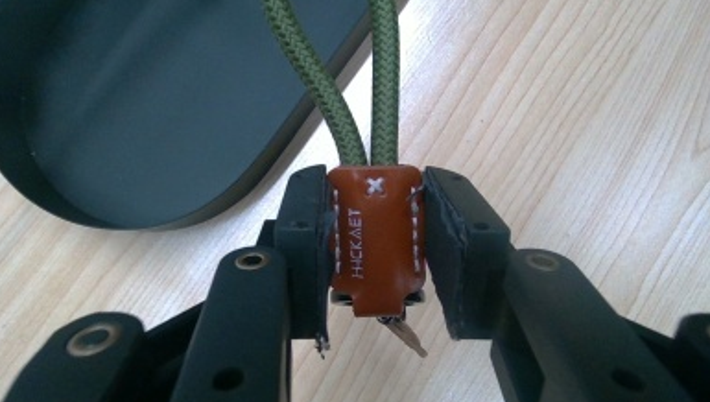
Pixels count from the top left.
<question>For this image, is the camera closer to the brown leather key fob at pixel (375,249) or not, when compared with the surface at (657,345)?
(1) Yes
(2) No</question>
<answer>(2) No</answer>
